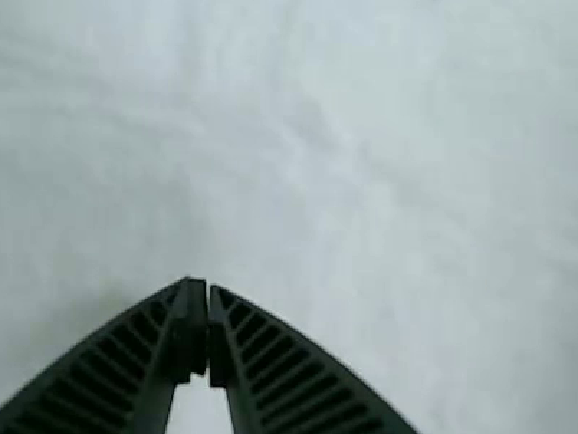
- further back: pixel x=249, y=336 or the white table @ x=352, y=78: the white table @ x=352, y=78
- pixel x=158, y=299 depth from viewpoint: 0.122 m
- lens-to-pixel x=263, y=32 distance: 0.141 m
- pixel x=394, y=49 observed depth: 0.143 m
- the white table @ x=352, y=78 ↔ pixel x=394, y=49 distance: 0.011 m
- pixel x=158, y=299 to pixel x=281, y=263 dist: 0.030 m
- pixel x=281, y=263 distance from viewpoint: 0.140 m
